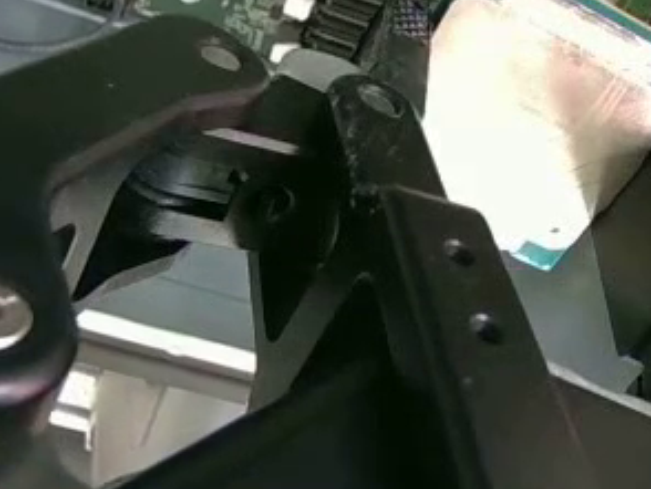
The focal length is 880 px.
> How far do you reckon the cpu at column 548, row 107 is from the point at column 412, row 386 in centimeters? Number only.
7.6
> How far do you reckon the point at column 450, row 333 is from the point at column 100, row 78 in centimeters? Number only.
4.6
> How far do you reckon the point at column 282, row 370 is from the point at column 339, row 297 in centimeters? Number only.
1.4
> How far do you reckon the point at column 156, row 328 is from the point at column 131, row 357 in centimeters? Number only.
1.2
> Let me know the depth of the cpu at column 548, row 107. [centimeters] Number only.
13.7
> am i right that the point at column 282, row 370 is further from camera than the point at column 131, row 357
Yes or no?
no
